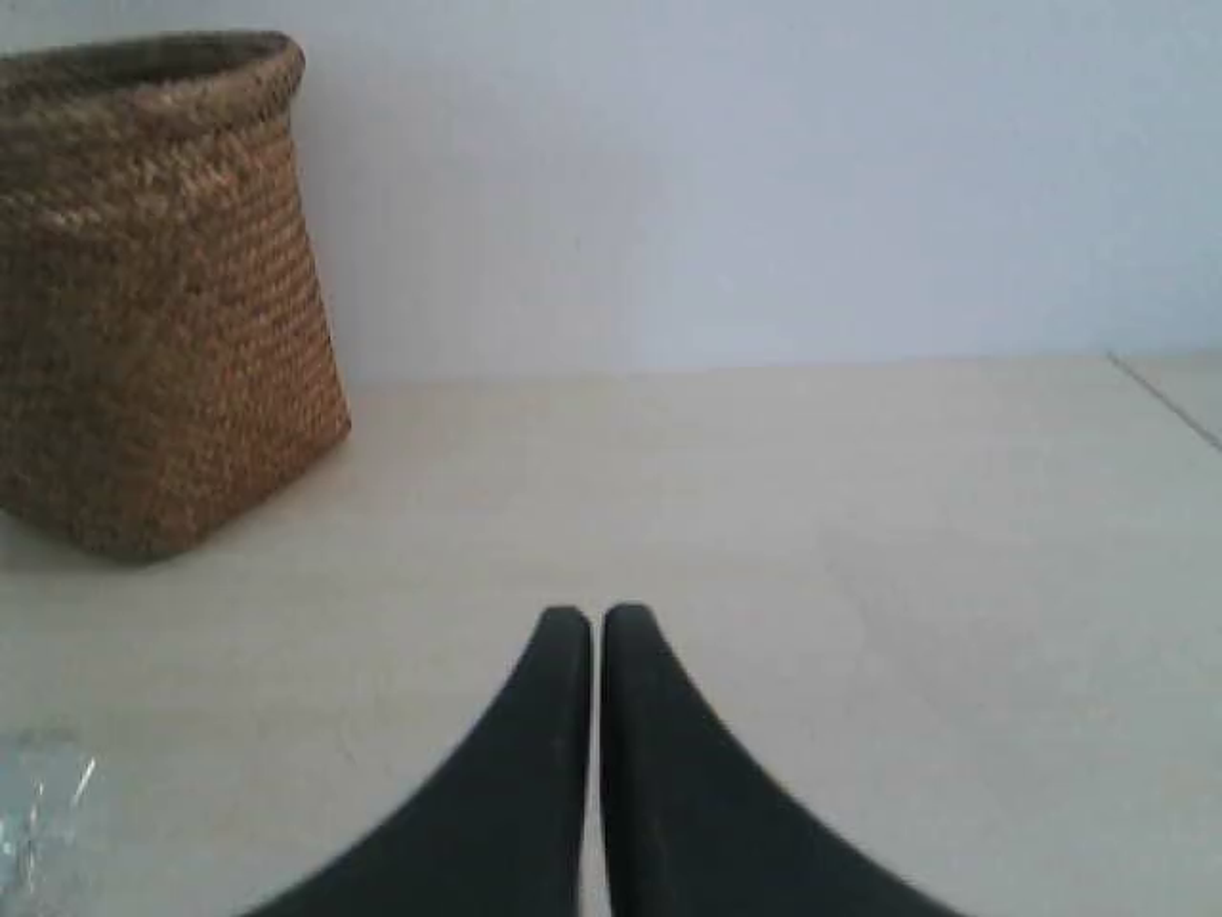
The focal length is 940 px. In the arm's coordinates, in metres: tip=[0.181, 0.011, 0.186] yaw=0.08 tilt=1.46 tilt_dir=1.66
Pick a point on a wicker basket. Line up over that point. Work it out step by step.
Wicker basket: at (163, 287)
Going straight down, the gripper lands: below the image
Error right in the image ≈ -0.206 m
Error up in the image ≈ 0.330 m
Image right, in the arm's axes = (cos(yaw), sin(yaw)) = (cos(0.08), sin(0.08)) = (0.997, 0.080)
Image up, in the arm's axes = (-sin(yaw), cos(yaw)) = (-0.080, 0.997)
Move = error right * image right + error up * image up = -0.206 * (0.997, 0.080) + 0.330 * (-0.080, 0.997) = (-0.232, 0.313) m
Target = tip + move = (0.181, 0.011) + (-0.232, 0.313) = (-0.051, 0.324) m
Distance to move = sqrt((-0.232)^2 + 0.313^2) = 0.390 m
Lined up already (within 0.02 m)? 0.390 >= 0.02, so no
